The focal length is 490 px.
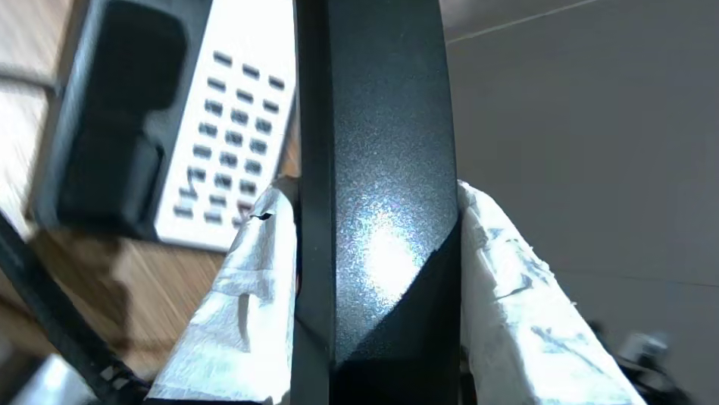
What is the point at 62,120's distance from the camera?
0.280 metres

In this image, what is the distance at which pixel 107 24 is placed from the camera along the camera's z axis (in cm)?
28.9

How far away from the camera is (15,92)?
0.292 m

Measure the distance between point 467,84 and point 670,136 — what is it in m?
0.420

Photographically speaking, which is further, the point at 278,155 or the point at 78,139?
the point at 278,155

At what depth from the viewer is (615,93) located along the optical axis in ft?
3.000

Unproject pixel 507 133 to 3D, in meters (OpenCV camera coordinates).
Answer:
(0.311, -0.146, 1.066)

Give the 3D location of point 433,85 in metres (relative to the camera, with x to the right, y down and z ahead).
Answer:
(0.016, -0.026, 0.111)

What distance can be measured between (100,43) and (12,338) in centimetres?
19.2

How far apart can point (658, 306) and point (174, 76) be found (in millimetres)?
873

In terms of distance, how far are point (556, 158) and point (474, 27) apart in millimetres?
342

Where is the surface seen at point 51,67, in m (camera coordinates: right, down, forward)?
(-0.197, -0.087, 0.305)

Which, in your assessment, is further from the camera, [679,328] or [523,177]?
[523,177]

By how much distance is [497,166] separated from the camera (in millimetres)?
1080

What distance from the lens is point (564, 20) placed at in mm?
980

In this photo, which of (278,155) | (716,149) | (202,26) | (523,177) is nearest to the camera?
(202,26)

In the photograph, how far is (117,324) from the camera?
13.07 inches

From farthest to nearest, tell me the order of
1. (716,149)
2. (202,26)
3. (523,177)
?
1. (523,177)
2. (716,149)
3. (202,26)

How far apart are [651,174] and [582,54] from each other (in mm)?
256

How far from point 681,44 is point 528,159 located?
31.3cm

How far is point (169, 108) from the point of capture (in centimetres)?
32.0

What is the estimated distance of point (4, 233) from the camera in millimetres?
279
